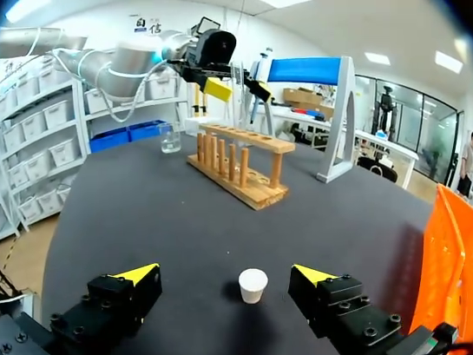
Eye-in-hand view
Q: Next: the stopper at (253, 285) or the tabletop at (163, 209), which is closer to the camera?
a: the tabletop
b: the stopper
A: b: the stopper
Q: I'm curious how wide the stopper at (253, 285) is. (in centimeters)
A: 1.9 centimetres
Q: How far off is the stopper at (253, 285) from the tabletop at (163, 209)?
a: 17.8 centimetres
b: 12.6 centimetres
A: a: 17.8 centimetres
